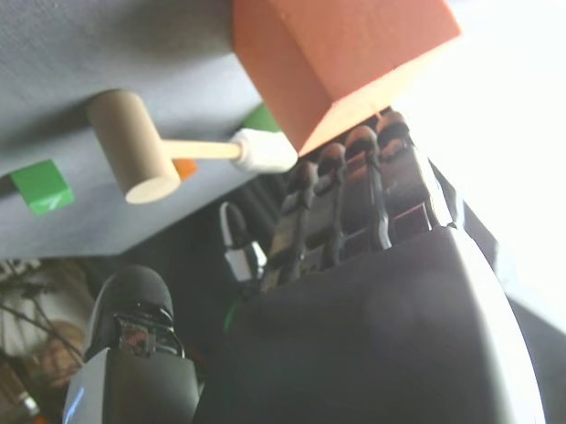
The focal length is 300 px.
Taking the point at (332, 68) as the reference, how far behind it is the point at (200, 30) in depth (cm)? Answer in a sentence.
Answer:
Depth difference is 5.3 centimetres.
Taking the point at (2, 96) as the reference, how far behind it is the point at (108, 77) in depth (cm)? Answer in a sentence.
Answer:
Depth difference is 3.5 centimetres.
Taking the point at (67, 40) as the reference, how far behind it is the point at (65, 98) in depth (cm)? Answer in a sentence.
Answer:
Depth difference is 3.6 centimetres.
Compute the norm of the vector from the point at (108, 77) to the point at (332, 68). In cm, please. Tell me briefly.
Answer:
15.1 centimetres or so.
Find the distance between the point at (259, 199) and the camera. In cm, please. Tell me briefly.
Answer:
About 90.7 centimetres from the camera.
